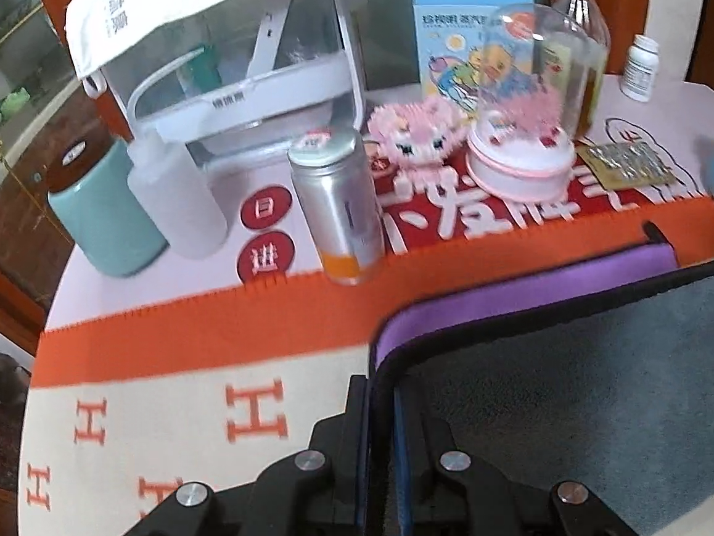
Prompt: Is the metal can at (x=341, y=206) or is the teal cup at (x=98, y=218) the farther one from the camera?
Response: That's the teal cup.

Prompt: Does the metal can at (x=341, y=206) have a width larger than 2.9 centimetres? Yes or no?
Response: yes

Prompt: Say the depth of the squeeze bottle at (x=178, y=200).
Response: Maybe 29.2 centimetres.

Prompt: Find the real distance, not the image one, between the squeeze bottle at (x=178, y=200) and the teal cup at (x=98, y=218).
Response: They're about 8.7 centimetres apart.

